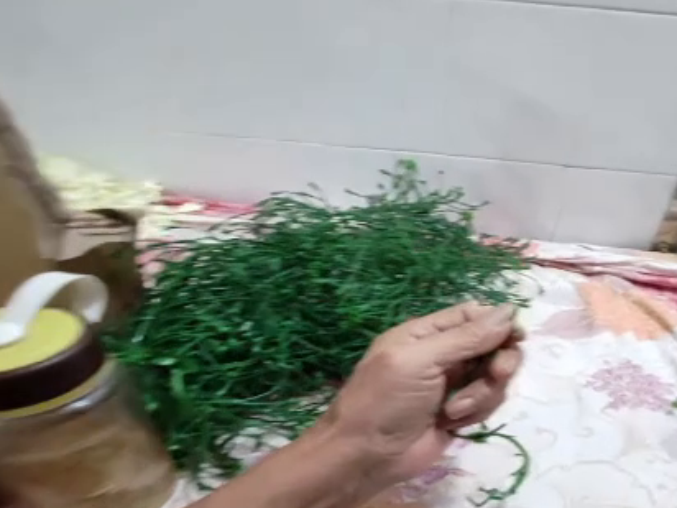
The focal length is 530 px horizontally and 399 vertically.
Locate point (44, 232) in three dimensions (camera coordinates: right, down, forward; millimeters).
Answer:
(-172, -11, 410)

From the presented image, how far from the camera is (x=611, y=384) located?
1.289 feet

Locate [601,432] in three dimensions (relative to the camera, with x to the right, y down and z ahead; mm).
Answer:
(190, 175, 342)

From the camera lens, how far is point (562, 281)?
55.2cm

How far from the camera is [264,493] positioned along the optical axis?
24.2 cm

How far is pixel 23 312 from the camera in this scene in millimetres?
281

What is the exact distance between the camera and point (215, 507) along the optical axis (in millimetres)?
245

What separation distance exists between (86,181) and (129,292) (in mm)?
396

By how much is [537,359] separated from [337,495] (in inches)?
10.36

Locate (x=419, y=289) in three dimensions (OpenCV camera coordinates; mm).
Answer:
(67, 40, 452)

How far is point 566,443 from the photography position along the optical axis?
0.339 meters

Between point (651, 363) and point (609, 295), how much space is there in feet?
0.425

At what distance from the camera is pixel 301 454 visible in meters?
0.245

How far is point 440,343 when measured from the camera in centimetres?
25.0

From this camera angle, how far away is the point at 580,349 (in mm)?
439
